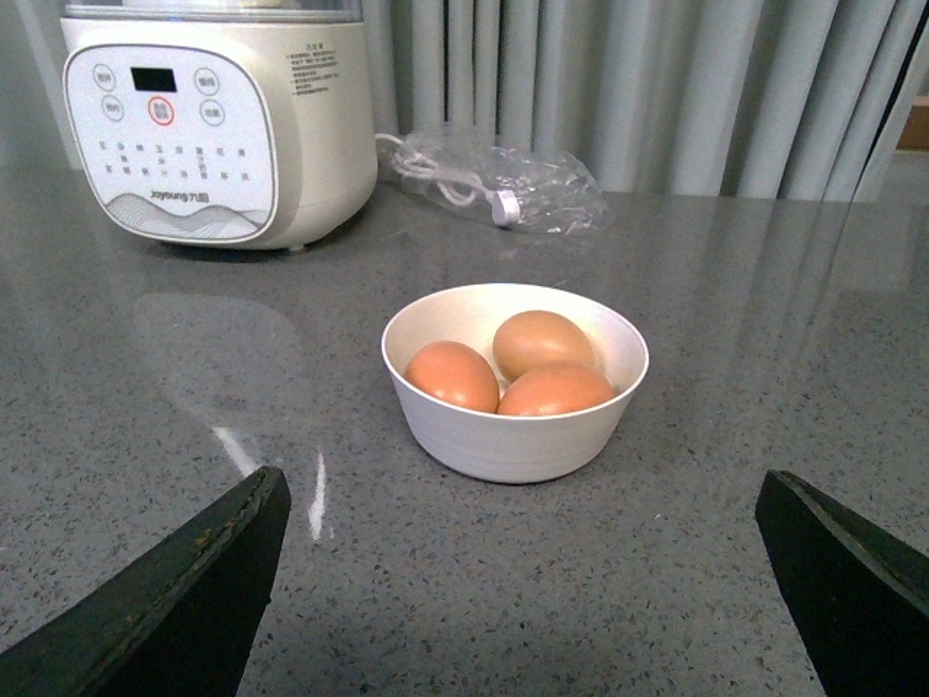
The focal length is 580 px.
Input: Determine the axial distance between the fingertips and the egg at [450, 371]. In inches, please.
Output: The egg at [450, 371]: 5.4 inches.
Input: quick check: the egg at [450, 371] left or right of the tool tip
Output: left
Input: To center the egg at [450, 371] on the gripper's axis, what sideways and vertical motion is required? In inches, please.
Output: The gripper should go 0.6 inches left and 2.4 inches down.
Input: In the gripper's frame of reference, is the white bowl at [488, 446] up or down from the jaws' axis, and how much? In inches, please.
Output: You'd move 2.9 inches down.
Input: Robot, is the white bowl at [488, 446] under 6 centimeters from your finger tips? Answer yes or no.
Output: No
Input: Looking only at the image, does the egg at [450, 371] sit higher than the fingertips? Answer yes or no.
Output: Yes.
